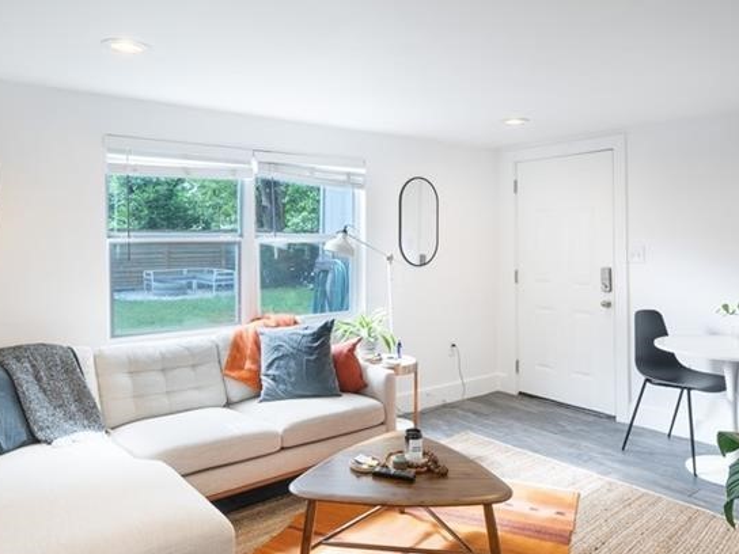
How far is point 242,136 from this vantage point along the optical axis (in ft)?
13.0

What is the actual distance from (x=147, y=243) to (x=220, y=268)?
18.9 inches

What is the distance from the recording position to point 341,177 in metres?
4.43

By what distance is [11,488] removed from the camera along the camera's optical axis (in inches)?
85.0

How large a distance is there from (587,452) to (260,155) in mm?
2889

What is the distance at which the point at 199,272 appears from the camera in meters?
3.88

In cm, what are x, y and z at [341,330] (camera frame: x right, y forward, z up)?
(-19, 425, -38)

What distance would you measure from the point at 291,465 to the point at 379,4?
2.23 m

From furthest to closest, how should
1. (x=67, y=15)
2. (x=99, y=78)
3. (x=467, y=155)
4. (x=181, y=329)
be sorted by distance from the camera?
1. (x=467, y=155)
2. (x=181, y=329)
3. (x=99, y=78)
4. (x=67, y=15)

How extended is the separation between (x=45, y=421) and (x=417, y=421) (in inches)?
93.8

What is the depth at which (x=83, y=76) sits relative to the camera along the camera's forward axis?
308 centimetres

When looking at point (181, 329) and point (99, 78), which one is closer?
point (99, 78)

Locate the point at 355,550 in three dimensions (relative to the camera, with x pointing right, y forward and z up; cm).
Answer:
(-6, 268, -122)

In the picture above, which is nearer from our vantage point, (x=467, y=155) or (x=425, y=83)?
(x=425, y=83)

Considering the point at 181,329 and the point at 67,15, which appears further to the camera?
the point at 181,329

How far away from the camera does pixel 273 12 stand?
221 centimetres

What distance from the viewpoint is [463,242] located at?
519 centimetres

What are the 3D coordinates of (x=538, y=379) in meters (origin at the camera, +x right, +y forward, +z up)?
(1.47, 5.13, -0.88)

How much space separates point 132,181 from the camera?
3641 mm

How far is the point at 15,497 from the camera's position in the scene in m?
2.06

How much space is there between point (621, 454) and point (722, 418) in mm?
735

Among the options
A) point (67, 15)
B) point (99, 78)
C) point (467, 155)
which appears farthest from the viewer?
point (467, 155)

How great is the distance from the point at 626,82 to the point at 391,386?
7.02ft
